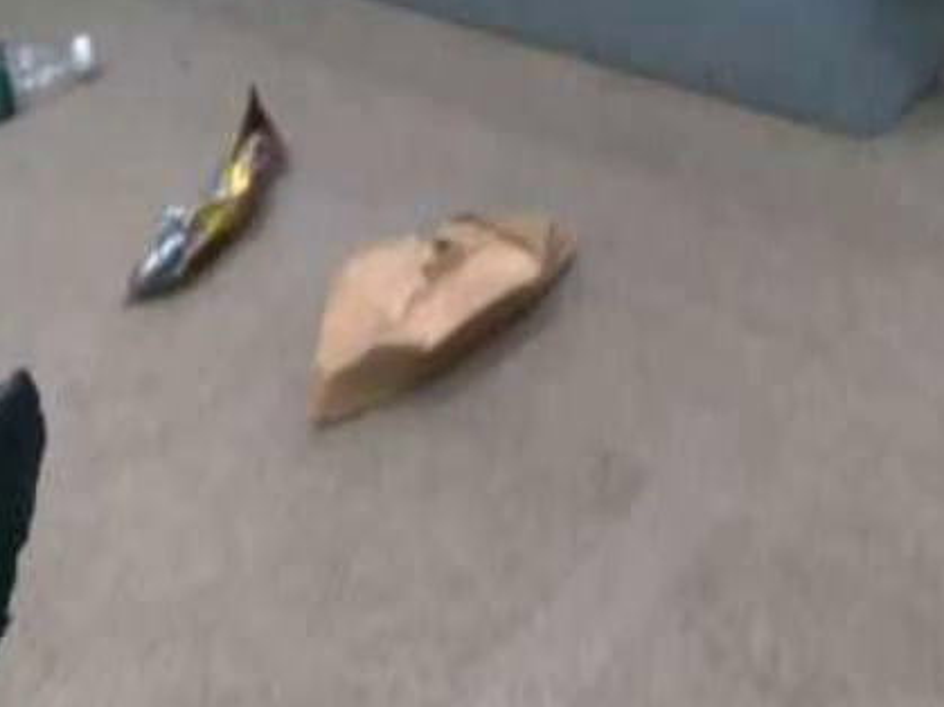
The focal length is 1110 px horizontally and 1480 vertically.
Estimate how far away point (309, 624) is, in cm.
58.8
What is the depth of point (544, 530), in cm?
60.9
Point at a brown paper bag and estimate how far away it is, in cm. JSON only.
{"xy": [411, 305], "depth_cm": 68.7}
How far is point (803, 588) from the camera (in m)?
0.551
